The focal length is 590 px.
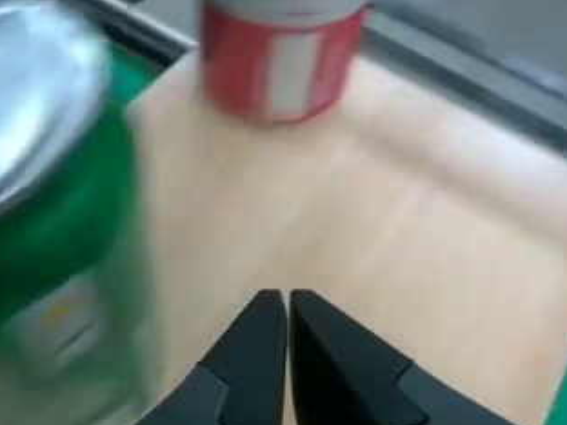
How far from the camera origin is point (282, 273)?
8.83 inches

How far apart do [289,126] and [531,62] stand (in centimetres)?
173.1

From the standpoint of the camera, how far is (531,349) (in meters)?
0.22

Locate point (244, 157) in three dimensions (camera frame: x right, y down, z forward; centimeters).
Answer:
(-1.7, -2.4, 25.1)

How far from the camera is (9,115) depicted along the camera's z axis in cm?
9.0

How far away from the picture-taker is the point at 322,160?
0.26 m

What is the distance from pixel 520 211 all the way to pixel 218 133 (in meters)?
0.13

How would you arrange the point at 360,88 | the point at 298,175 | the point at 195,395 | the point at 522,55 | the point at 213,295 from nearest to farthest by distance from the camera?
the point at 195,395 < the point at 213,295 < the point at 298,175 < the point at 360,88 < the point at 522,55

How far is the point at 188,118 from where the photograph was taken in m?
0.26

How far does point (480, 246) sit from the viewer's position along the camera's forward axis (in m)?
0.24

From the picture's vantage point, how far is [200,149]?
0.25 meters

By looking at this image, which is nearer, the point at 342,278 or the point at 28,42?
the point at 28,42

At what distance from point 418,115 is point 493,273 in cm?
8.1

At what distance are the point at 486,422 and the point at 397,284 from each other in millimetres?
167

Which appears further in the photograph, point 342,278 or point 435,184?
point 435,184

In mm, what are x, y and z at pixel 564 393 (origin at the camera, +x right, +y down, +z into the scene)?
(166, 107, 363)

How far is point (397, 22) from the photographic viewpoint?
1820 millimetres

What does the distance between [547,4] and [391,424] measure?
7.127 ft

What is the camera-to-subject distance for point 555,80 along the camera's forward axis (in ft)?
5.64

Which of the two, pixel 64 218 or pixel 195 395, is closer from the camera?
pixel 195 395

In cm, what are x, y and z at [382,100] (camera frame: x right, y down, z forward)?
(4.5, -5.1, 27.7)

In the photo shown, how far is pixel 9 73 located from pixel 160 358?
0.13 metres

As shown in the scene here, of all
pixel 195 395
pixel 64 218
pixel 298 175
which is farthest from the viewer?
pixel 298 175
